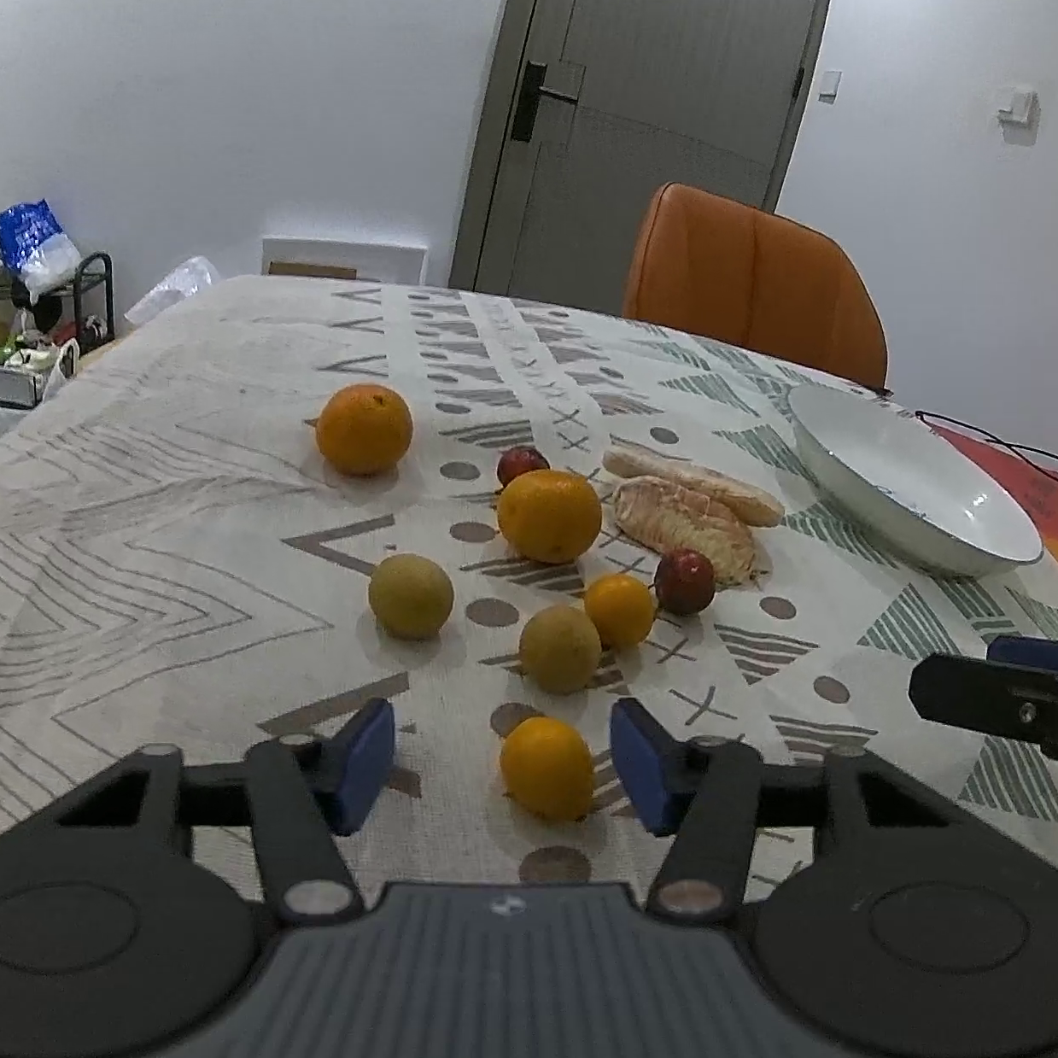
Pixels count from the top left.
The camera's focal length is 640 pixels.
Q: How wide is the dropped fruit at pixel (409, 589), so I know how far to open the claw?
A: about 2.9 centimetres
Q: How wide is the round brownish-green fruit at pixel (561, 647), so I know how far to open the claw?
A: about 2.6 centimetres
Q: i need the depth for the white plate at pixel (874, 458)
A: about 40.5 centimetres
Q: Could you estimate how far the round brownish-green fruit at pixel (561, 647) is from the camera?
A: about 19.8 centimetres
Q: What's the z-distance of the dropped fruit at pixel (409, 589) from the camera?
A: about 20.9 centimetres
